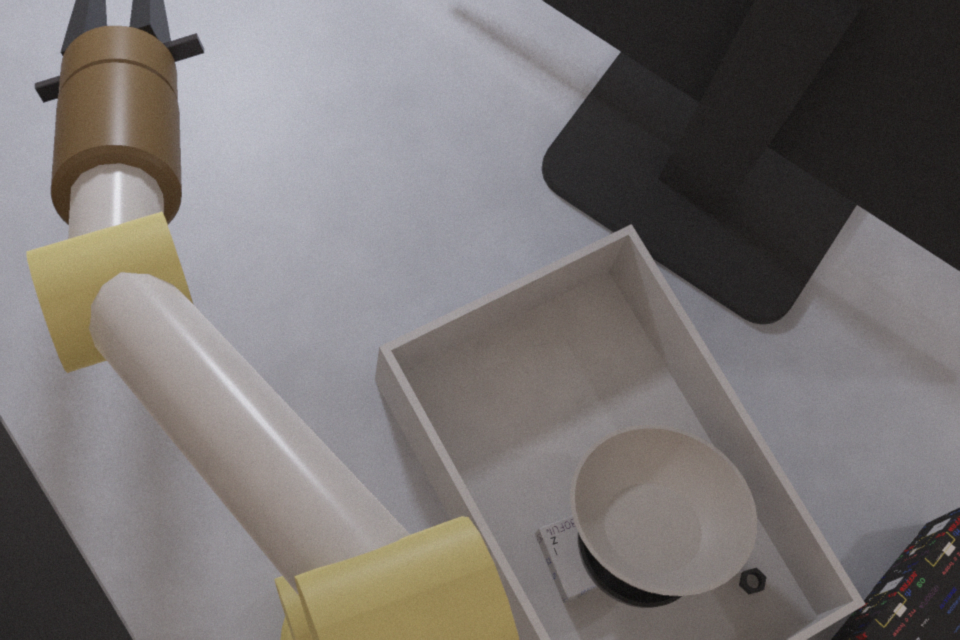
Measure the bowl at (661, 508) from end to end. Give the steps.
Actual size ≈ 12.3 cm
Edges: (596, 443), (730, 577)
Size in pixels = √((730 − 596)² + (577 − 443)²) = 190 px
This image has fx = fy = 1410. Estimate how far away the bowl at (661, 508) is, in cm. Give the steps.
Distance = focal length × actual size ÷ size in pixels = 1410 × 12.3 ÷ 190 = 91.3 cm
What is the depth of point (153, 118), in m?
0.745
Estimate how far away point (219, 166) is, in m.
1.052
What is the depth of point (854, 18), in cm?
84.5
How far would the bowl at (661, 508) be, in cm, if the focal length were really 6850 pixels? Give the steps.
Distance = focal length × actual size ÷ size in pixels = 6850 × 12.3 ÷ 190 = 443.4 cm
